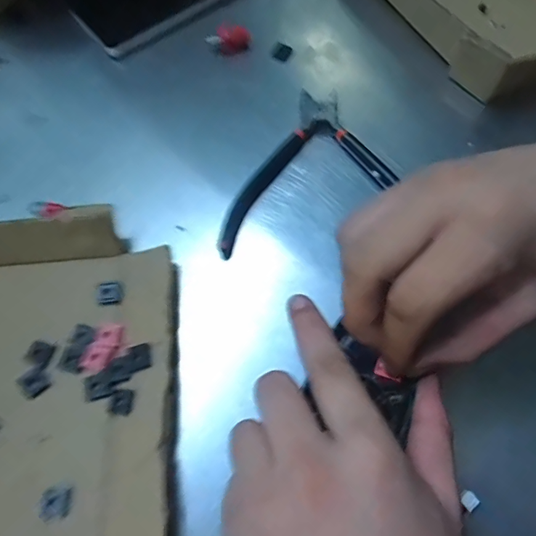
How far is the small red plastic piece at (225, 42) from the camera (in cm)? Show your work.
Edge pixels: (205, 40), (251, 39)
Actual size ≈ 3.7 cm
Apparent size = √((251 − 205)² + (40 − 39)²) = 46 px
Focal length ≈ 440 px
Distance from the camera = focal length × actual size / apparent size = 440 × 3.7 / 46 = 35.4 cm
